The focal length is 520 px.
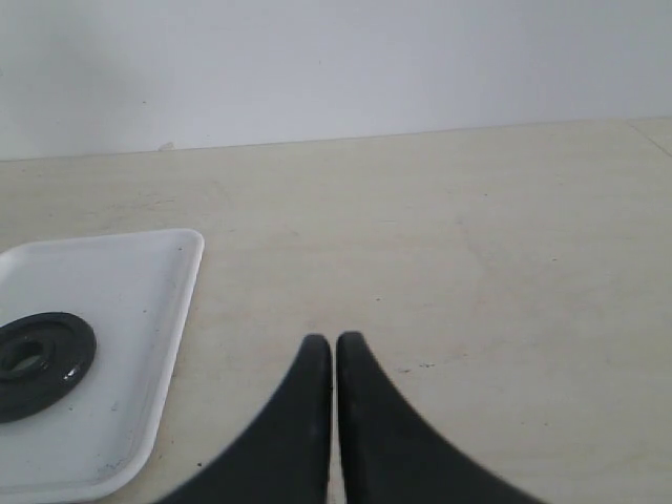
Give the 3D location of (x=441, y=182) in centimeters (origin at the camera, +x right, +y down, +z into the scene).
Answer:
(11.6, -5.2, 56.1)

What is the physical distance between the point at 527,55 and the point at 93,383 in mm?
556

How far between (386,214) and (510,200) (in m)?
0.125

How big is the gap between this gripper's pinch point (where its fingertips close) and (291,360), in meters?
0.248

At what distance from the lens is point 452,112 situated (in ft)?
2.139

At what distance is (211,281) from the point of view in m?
0.440

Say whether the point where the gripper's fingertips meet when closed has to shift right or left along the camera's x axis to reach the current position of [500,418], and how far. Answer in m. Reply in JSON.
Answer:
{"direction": "right", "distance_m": 0.099}

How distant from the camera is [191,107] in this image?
645 mm

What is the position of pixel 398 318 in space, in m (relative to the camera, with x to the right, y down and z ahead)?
(0.048, 0.066, 0.387)

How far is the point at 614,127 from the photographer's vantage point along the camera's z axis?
646mm

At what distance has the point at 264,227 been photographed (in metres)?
0.508

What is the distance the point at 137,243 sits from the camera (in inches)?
19.46

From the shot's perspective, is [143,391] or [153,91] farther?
[153,91]

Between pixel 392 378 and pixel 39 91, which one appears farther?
pixel 39 91

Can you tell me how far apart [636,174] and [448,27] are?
0.256 metres

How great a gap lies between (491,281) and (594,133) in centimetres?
33.2

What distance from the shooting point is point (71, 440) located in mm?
317

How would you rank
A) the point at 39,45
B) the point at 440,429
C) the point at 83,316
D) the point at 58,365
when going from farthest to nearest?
the point at 39,45, the point at 83,316, the point at 58,365, the point at 440,429

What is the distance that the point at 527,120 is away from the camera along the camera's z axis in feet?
2.165

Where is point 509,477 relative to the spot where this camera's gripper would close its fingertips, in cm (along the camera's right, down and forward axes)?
(9.4, 10.0, 16.0)

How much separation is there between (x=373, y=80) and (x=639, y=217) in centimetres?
32.3

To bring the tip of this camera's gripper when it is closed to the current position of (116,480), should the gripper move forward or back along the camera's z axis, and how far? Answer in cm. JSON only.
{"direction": "forward", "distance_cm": 16.9}

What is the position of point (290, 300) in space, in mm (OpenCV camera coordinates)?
(-35, 56, 412)

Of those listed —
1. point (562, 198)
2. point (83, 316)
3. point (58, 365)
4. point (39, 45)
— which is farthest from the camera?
point (39, 45)

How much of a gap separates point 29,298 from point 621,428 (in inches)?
17.50

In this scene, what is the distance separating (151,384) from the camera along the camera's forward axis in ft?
1.141

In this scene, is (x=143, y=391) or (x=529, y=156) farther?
(x=529, y=156)
